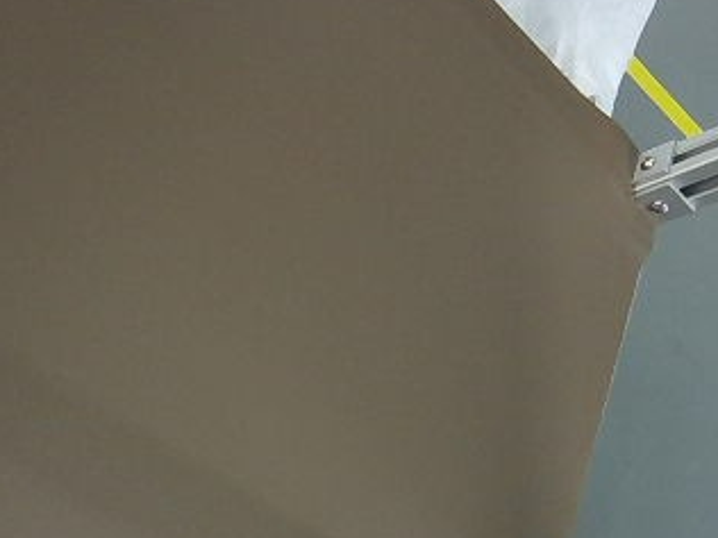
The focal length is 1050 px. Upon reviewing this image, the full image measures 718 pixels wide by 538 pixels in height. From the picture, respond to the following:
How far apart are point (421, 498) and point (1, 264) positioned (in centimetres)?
20.8

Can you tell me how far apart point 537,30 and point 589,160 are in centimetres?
8.2

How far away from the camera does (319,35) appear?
0.504 metres

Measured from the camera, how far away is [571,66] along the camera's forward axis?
25.11 inches

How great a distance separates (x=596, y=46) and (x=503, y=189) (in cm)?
15.3

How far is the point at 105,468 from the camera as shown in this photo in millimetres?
375

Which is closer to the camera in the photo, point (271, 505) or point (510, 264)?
point (271, 505)

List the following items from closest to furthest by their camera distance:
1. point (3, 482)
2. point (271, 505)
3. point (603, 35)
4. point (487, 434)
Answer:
point (3, 482) → point (271, 505) → point (487, 434) → point (603, 35)

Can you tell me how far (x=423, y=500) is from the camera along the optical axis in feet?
1.526

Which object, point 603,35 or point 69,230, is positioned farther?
point 603,35

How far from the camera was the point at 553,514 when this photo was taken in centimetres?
51.5

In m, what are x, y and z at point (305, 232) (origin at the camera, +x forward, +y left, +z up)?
(0.465, 0.024, 0.016)

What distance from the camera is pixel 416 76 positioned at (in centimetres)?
54.2

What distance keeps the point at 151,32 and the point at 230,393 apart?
154mm

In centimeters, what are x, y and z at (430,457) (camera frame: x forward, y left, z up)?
(47.5, -3.3, -8.6)

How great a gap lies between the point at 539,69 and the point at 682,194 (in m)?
0.110

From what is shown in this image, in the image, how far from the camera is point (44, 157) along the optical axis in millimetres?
394

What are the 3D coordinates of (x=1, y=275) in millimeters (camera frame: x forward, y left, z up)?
(371, 126, -3)

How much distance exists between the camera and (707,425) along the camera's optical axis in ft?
5.721

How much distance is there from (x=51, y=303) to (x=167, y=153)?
0.277 ft

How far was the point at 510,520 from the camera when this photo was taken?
49.5 centimetres

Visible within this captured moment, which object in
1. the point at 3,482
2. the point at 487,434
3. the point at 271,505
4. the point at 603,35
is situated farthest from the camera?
the point at 603,35

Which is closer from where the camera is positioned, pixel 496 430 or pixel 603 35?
pixel 496 430
